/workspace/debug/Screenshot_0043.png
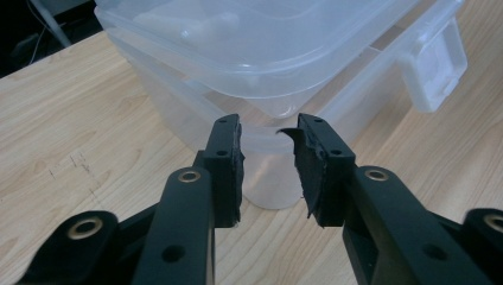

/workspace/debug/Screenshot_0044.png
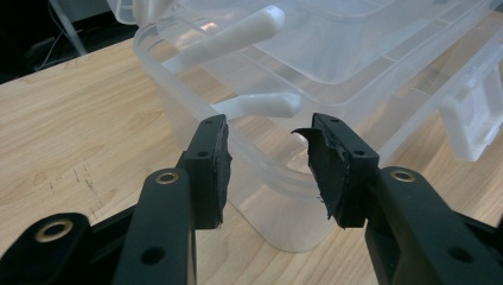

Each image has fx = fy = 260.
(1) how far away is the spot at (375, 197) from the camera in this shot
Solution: 77 mm
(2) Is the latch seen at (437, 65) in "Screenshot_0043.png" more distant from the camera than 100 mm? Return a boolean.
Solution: true
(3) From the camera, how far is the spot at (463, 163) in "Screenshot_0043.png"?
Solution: 220 mm
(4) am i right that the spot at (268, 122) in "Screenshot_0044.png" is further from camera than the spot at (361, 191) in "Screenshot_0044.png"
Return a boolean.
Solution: true
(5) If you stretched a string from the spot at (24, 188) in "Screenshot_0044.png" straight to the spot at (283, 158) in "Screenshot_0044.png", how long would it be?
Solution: 232 mm
